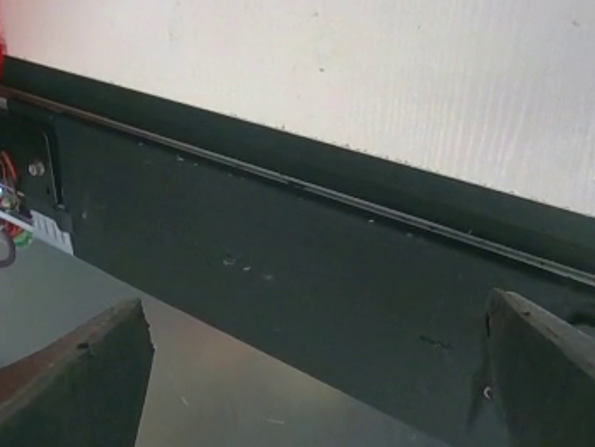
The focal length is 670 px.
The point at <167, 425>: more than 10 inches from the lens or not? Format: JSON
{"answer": true}

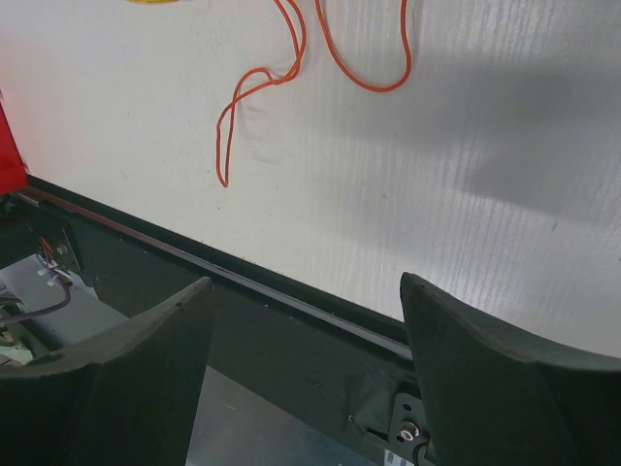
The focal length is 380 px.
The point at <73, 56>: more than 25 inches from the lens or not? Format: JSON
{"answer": false}

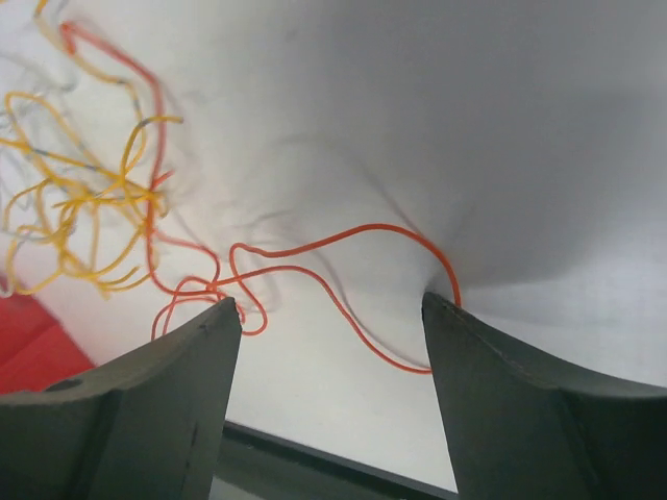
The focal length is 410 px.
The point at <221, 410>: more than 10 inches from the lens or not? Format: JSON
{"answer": false}

